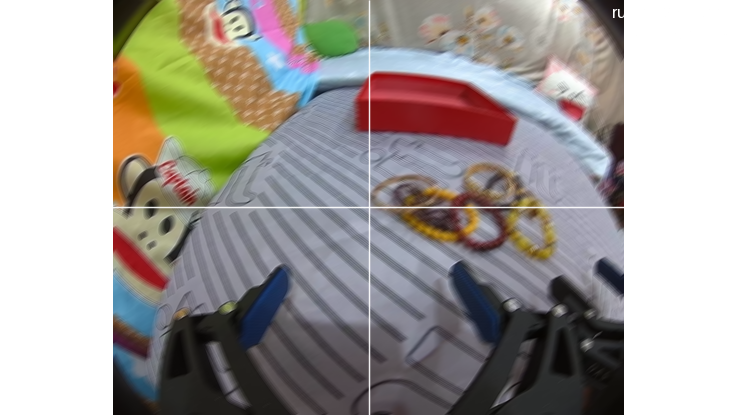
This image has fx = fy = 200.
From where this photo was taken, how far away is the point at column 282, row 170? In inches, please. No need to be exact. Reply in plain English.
The camera is 8 inches from the point at column 282, row 170.
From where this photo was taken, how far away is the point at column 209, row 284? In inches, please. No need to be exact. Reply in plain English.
I'd estimate 5 inches.
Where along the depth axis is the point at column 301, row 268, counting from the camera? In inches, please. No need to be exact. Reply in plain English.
It's about 5 inches away.
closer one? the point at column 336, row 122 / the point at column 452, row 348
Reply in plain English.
The point at column 452, row 348 is nearer.
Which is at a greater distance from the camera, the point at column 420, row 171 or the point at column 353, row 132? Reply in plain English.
Probably the point at column 353, row 132.
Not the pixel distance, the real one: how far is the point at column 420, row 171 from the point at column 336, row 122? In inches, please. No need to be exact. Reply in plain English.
Roughly 7 inches in a straight line.
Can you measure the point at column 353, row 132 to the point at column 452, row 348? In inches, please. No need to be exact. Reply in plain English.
That's roughly 11 inches.
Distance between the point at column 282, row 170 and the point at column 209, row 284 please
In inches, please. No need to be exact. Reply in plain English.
It's about 6 inches.
